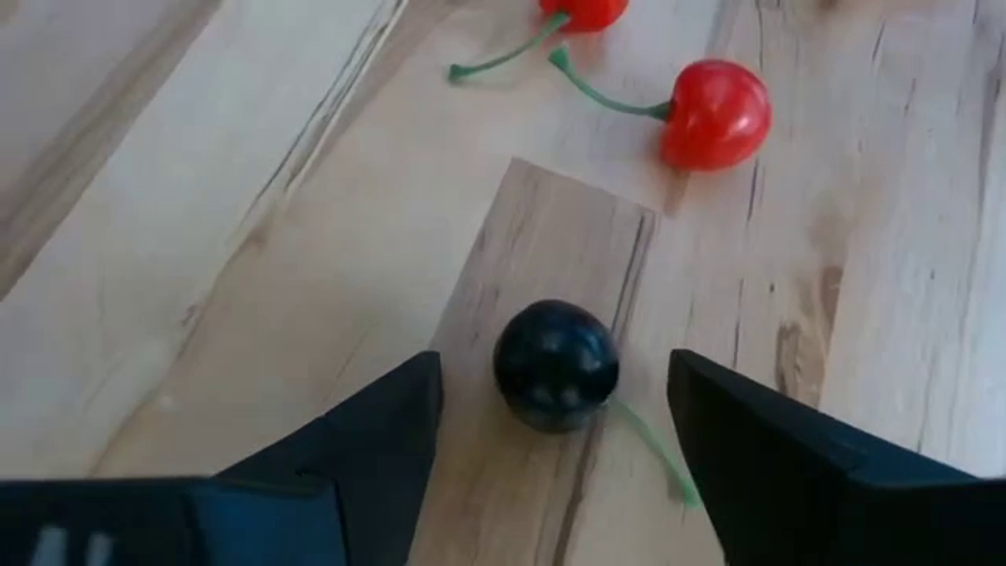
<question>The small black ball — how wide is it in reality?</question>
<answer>0.9 inches</answer>
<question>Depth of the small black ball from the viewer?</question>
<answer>3.8 inches</answer>
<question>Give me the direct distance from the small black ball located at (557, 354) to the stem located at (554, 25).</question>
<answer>3.5 inches</answer>
